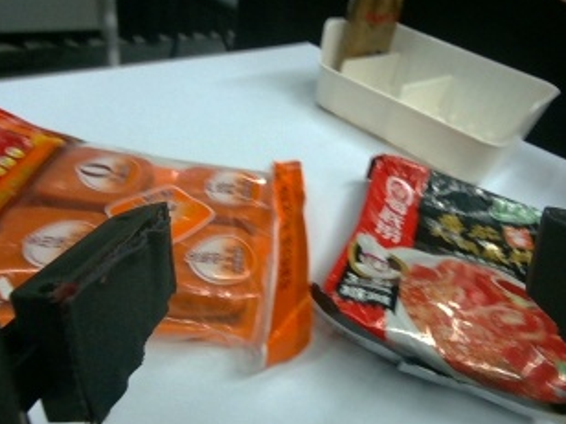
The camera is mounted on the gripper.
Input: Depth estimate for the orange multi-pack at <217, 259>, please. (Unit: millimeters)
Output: ~218 millimeters.
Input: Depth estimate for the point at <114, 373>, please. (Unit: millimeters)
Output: ~72 millimeters.
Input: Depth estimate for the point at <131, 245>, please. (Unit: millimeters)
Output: ~77 millimeters.
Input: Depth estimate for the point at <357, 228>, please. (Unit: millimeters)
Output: ~249 millimeters.
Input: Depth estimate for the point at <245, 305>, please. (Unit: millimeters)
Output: ~207 millimeters.
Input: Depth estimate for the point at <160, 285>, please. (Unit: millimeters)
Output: ~87 millimeters.
